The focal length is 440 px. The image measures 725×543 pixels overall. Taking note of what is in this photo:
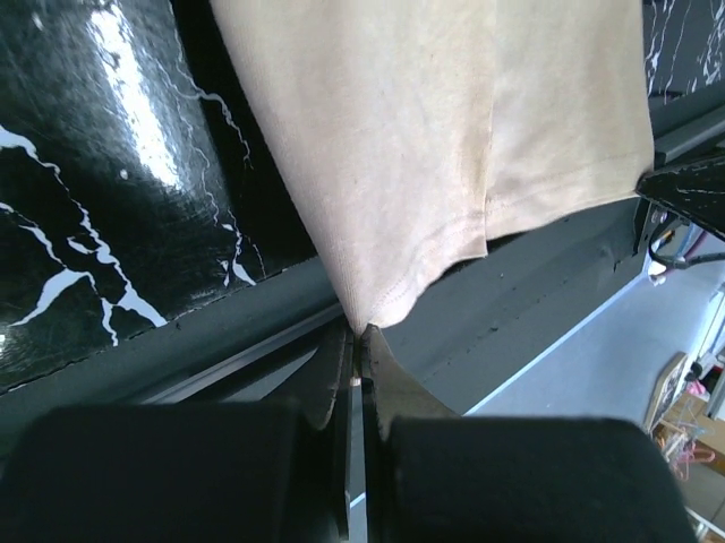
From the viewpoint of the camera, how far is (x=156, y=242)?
0.139 metres

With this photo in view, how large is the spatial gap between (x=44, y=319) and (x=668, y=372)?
2.583 ft

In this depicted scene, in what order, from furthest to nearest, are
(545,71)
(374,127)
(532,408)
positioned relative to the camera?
(532,408)
(545,71)
(374,127)

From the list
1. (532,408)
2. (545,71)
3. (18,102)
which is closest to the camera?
(18,102)

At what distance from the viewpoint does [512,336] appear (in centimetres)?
30.7

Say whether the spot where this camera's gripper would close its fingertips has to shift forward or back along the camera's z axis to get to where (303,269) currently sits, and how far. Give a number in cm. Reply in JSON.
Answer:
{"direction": "forward", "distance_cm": 3.0}

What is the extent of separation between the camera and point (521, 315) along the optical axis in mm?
304

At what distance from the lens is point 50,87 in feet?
0.356

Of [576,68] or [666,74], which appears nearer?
[576,68]

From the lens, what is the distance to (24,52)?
0.339 feet

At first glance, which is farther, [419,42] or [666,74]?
[666,74]

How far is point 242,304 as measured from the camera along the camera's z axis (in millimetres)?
168

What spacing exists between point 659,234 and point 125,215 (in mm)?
412

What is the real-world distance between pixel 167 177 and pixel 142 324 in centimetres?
5.0

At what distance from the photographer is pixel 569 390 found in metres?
0.430

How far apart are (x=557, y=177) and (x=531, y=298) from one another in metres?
0.097

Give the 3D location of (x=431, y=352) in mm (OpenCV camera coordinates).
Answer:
(38, 44, 252)

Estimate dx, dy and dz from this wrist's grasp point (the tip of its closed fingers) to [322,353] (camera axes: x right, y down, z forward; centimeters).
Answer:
(-0.8, 0.0, -4.0)

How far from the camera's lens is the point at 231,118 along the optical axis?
0.138 metres

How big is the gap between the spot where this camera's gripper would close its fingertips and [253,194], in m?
0.060

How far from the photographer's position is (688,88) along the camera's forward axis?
33.7 cm

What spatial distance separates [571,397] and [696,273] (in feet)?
0.905

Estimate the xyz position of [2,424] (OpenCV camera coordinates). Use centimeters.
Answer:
(-10.9, 4.5, 13.2)

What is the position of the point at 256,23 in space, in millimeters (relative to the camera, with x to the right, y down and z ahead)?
(-30, -72, 124)

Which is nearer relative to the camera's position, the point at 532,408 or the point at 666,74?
the point at 666,74

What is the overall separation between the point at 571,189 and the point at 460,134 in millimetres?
86

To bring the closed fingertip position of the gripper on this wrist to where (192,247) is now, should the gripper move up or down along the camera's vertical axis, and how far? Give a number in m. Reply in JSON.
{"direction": "up", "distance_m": 0.029}
